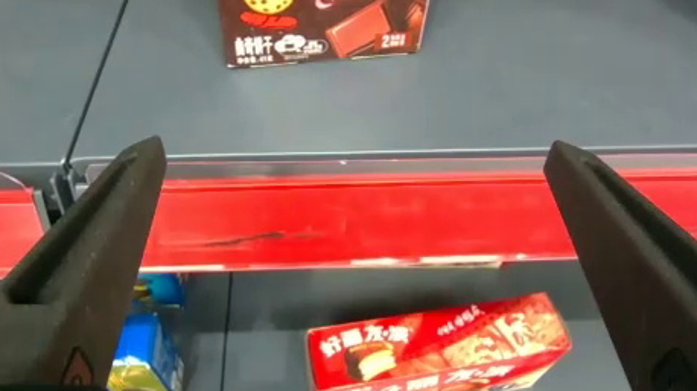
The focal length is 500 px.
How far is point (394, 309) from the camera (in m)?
0.593
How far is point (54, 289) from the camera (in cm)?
7.8
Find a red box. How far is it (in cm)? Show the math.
Pixel: (439, 353)
Endpoints: (314, 377), (568, 337)
Span in pixels = √((568 - 314)² + (377 - 337)²) = 257 px
True span ≈ 24.5 cm
Depth = focal length · true span / span in pixels = 500 · 24.5 / 257 = 47.7 cm
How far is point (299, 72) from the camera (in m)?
0.238
